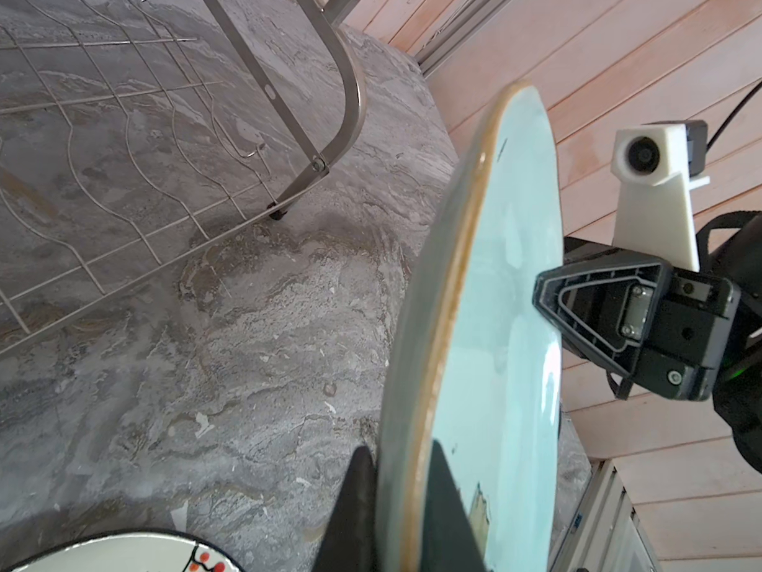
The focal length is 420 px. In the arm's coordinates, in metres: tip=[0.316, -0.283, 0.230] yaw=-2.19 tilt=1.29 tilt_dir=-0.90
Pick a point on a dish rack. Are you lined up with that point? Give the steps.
Dish rack: pixel (38, 164)
Going straight down, the gripper lands at: (121, 540)
Gap right in the picture ≈ -0.116 m
Gap up in the picture ≈ 0.171 m
Picture right, in the arm's axes = (cos(yaw), sin(yaw)) = (cos(-2.19), sin(-2.19)) = (-0.580, -0.814)
Picture up, in the arm's axes = (-sin(yaw), cos(yaw)) = (0.814, -0.580)
Move = gap right × picture right + gap up × picture up = -0.116 × (-0.580, -0.814) + 0.171 × (0.814, -0.580) = (0.206, -0.005) m
Target = tip + move = (0.316, -0.283) + (0.206, -0.005) = (0.522, -0.288) m
Length of the move = √(0.206² + (-0.005)²) = 0.206 m
Lined up (within 0.02 m)? 0.206 ≥ 0.02, so no
